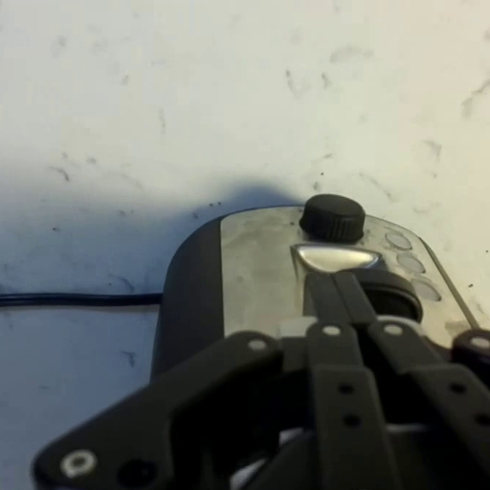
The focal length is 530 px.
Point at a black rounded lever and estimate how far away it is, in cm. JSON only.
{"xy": [395, 290], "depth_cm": 20.0}
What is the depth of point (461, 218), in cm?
28.5
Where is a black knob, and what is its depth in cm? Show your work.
Location: (331, 219)
Endpoints: (302, 215), (364, 222)
Size in the image = √((364 − 302)² + (222 − 215)²) = 62 px
Real size ≈ 2.7 cm
Distance = focal length × real size / size in the image = 530 × 2.7 / 62 = 23.1 cm
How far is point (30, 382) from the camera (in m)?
0.336
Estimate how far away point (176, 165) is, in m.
0.268
